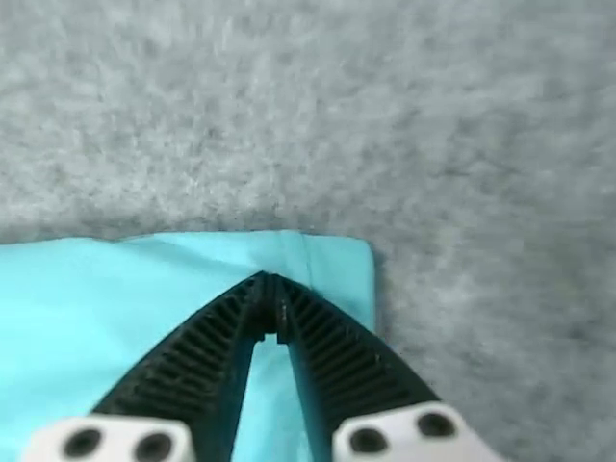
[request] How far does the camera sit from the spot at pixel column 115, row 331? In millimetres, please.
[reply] 126 mm
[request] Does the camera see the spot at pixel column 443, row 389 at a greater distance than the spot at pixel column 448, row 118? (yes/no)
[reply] yes
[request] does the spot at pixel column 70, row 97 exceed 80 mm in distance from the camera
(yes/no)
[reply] yes
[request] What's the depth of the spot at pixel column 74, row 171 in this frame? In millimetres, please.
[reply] 124 mm
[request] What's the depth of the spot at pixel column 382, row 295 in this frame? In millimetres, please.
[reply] 130 mm
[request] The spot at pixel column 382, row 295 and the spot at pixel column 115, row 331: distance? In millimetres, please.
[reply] 78 mm
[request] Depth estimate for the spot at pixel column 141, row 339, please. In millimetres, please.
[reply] 126 mm
